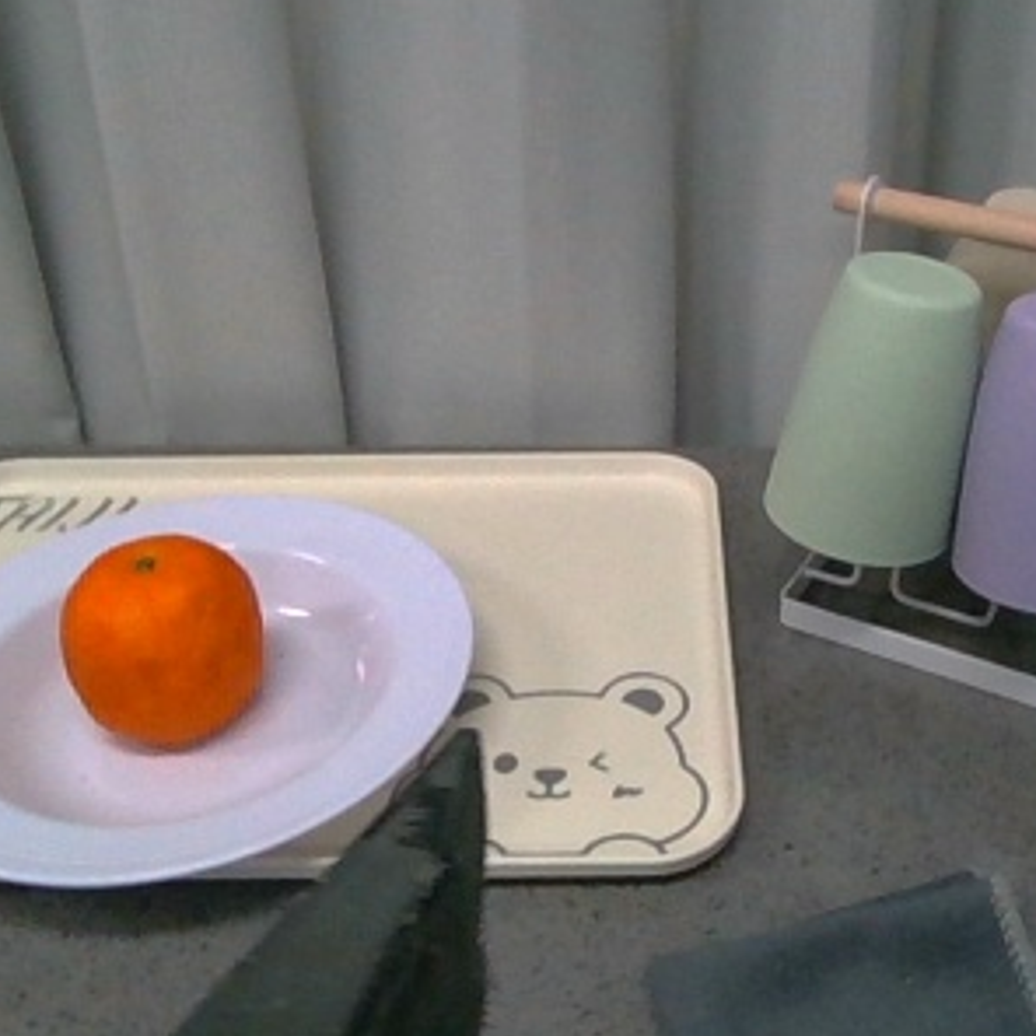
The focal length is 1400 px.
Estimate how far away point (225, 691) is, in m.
0.521
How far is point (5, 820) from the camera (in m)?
0.462
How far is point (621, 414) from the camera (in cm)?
75.0
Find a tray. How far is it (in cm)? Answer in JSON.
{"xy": [589, 554], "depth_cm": 65.9}
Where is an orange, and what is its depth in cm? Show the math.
Location: (159, 628)
Opposite edges: (162, 537), (162, 747)
Size in the image = 747 − 537 = 210 px
Physical size ≈ 7.8 cm
Depth = focal length × physical size / size in the image = 1400 × 7.8 / 210 = 52.0 cm
